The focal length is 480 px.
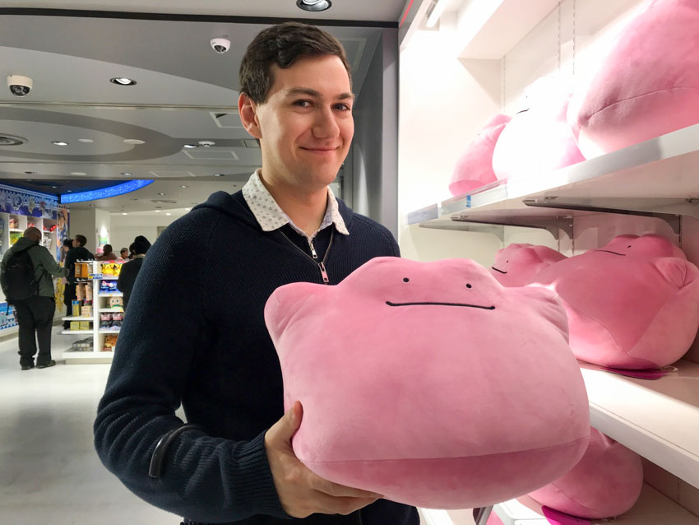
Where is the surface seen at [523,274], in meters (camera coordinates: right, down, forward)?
(0.47, 0.03, 1.31)

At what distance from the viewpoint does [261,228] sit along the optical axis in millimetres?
885

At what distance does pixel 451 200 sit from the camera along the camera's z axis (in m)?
1.42

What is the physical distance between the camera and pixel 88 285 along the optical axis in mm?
6645

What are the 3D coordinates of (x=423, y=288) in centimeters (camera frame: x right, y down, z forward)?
(9, 3, 57)

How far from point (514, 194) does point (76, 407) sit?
444 cm

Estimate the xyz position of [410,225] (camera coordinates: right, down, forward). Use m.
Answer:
(0.27, -0.16, 2.11)

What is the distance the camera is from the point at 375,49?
271cm

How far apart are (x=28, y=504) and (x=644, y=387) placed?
307 centimetres

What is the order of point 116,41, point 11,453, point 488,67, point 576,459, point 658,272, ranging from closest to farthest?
point 576,459
point 658,272
point 488,67
point 116,41
point 11,453

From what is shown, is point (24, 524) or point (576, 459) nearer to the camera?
point (576, 459)

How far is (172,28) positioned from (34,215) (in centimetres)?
943

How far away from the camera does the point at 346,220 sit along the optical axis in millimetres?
1037

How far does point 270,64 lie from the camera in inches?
34.7

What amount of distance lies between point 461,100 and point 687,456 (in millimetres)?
1772

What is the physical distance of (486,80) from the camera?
2100 millimetres

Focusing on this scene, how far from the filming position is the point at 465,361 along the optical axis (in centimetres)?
49

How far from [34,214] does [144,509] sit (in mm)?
9413

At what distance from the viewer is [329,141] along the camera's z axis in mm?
873

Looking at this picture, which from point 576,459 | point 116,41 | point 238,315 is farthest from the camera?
point 116,41

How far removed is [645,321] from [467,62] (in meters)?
1.48

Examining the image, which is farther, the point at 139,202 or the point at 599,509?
the point at 139,202

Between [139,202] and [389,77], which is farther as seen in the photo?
[139,202]
